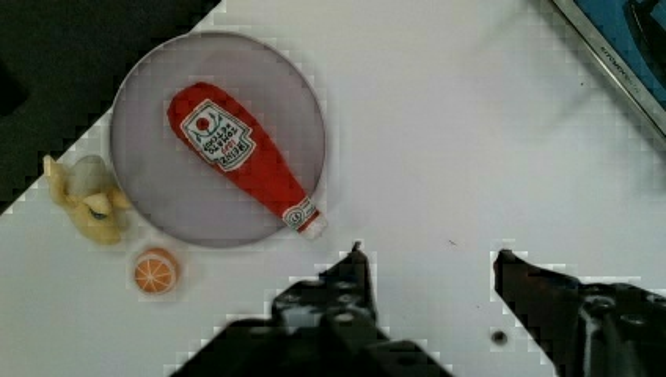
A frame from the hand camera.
What depth does the camera see pixel [292, 76] at?
A) 118.5 cm B) 537.6 cm C) 55.6 cm D) 252.4 cm
Answer: C) 55.6 cm
is the lilac plate @ [148, 201] closer than 40 cm to the camera
A) Yes B) No
Answer: B) No
Checking: how far is pixel [66, 121] from my camera right now?
A) 121.5 cm B) 63.5 cm
Answer: A) 121.5 cm
distance from camera to pixel [91, 219]?
A) 97.6 cm B) 52.2 cm C) 28.0 cm
Answer: B) 52.2 cm
So how far away from us is pixel [171, 193] in this picture?
A) 269.7 cm B) 55.9 cm C) 592.1 cm D) 122.8 cm
Answer: B) 55.9 cm
what depth is pixel [88, 93] at
A) 64.7 cm B) 121.6 cm
Answer: B) 121.6 cm
